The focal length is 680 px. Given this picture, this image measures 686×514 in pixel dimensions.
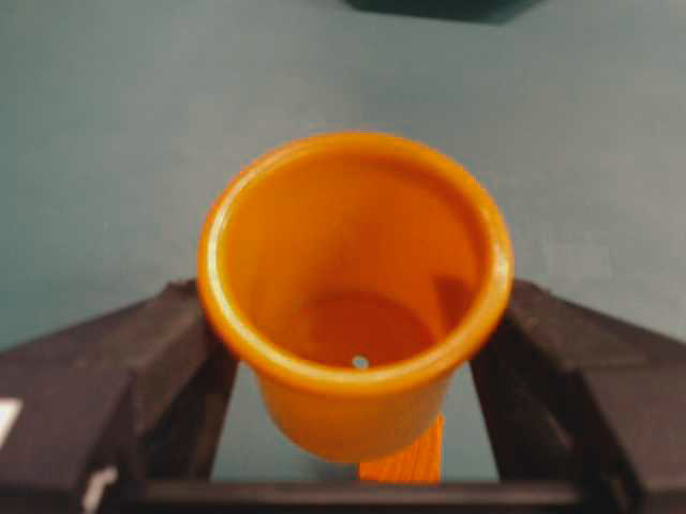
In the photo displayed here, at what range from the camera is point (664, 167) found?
11.89 inches

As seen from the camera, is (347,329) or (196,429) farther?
(347,329)

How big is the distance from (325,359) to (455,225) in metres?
0.053

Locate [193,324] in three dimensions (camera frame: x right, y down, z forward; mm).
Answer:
(-21, 11, 103)

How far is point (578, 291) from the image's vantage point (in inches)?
10.39

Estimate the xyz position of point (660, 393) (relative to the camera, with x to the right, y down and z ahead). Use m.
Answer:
(0.037, 0.016, 0.077)

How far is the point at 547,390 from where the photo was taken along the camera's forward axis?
9.2 cm

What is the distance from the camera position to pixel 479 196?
0.122 meters

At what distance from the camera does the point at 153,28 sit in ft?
1.110

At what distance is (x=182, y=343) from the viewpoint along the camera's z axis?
3.85 inches

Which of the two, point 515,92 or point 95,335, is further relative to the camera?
point 515,92

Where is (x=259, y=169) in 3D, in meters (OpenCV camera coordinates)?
(-0.013, -0.015, 0.127)

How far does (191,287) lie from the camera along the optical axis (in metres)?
0.119

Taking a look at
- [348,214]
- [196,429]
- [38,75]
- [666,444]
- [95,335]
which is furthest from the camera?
[38,75]

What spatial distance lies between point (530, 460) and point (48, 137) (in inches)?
10.11

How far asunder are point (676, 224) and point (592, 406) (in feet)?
0.782

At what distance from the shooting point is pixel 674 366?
82 millimetres

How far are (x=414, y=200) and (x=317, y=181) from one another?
0.019 m

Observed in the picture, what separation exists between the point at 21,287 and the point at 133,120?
0.301 feet

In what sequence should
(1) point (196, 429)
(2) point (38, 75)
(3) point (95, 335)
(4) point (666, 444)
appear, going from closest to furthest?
1. (4) point (666, 444)
2. (3) point (95, 335)
3. (1) point (196, 429)
4. (2) point (38, 75)

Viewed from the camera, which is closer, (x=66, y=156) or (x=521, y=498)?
(x=521, y=498)

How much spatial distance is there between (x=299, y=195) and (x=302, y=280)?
2.5 centimetres

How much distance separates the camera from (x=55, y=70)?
0.320 m
